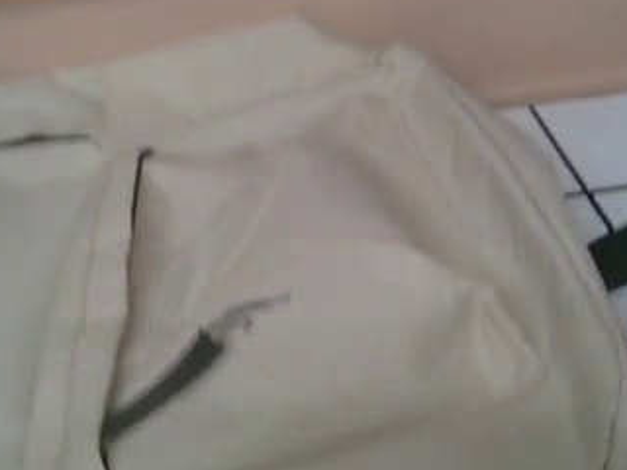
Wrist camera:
1. From where the camera stands, is the spot at <128, 400> or the spot at <241, 93> closer?
The spot at <128, 400>
2. Give the depth of the spot at <228, 128> relative to the camera.
49 centimeters
3. Determine the distance from the spot at <220, 388> to the spot at <241, 93>.
26 centimeters
